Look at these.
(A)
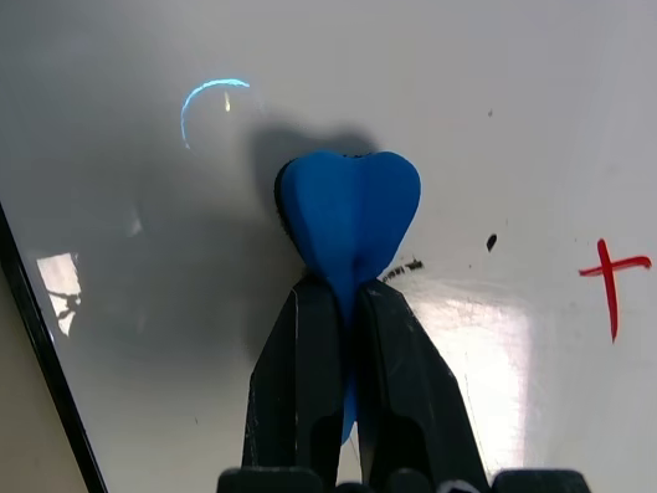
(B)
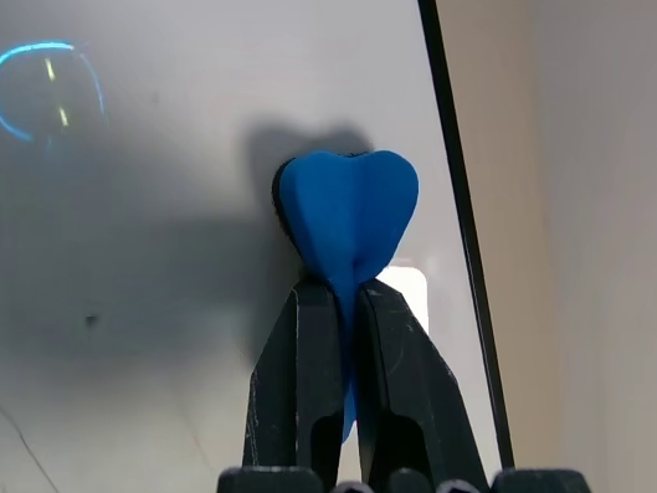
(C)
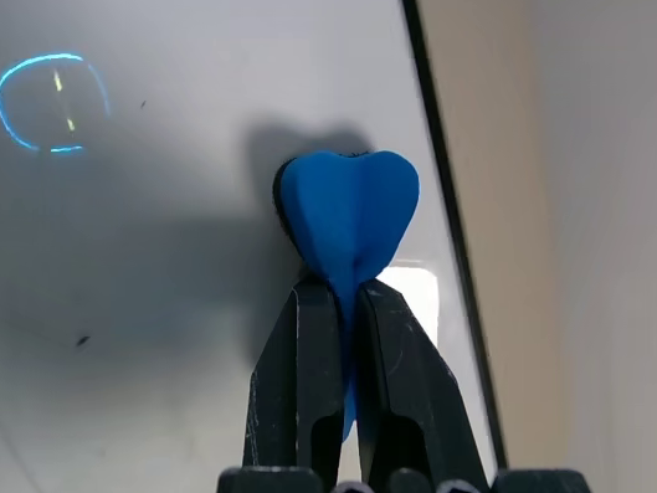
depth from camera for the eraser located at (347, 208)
About 11.7 cm
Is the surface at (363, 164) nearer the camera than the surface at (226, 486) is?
No
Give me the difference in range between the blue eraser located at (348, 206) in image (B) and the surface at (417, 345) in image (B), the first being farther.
About 2.7 cm
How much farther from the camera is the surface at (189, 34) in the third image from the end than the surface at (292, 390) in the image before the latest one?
3.9 cm
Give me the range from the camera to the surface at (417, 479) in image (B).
About 6.2 cm
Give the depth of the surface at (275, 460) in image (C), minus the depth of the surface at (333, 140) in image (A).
-6.6 cm
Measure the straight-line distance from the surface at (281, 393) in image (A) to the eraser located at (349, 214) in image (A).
About 4.9 cm
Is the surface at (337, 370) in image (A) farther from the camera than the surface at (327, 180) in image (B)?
No
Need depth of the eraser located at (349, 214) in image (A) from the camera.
About 11.6 cm
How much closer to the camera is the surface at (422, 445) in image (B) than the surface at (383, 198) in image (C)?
4.6 cm
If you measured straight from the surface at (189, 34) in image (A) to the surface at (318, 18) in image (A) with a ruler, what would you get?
About 3.4 cm
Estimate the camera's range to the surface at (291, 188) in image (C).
About 11.6 cm
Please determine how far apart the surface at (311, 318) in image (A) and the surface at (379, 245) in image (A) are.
About 2.9 cm
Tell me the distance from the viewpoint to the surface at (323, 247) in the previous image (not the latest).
About 11.7 cm
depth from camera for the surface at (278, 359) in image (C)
About 9.1 cm
